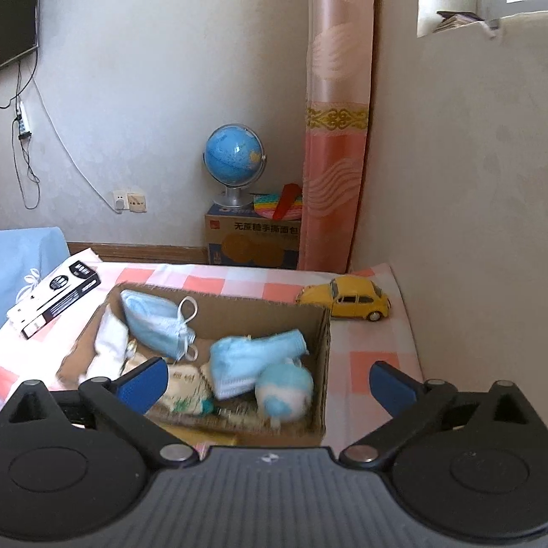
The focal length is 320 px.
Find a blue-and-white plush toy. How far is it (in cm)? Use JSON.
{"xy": [285, 392], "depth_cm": 22.5}
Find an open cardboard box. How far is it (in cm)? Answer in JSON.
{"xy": [323, 345], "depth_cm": 27.5}
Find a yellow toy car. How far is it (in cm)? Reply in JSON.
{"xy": [348, 299], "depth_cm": 36.3}
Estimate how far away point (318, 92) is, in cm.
59.2
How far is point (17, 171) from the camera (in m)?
1.150
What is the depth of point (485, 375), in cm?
19.4
